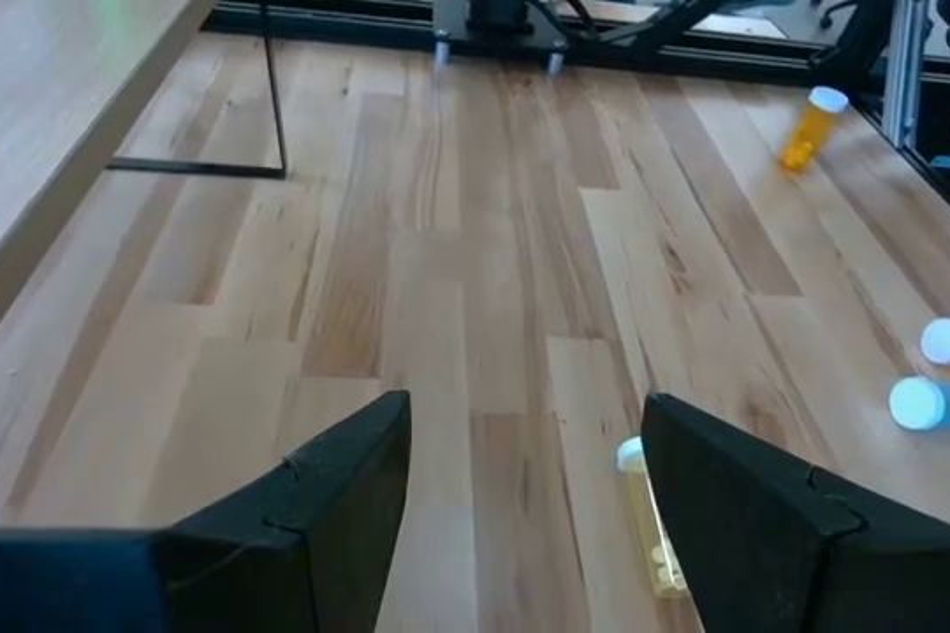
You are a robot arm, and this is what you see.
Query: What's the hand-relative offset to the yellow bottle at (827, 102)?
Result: Approximately 9.7 inches right, 2.6 inches up and 14.2 inches forward.
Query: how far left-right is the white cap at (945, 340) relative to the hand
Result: My estimate is 10.0 inches right.
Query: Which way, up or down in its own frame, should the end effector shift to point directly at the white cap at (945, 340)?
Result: To aim directly at the white cap at (945, 340), the end effector must shift, in its own frame, down.
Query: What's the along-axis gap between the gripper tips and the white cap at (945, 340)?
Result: About 8.1 inches, forward only.
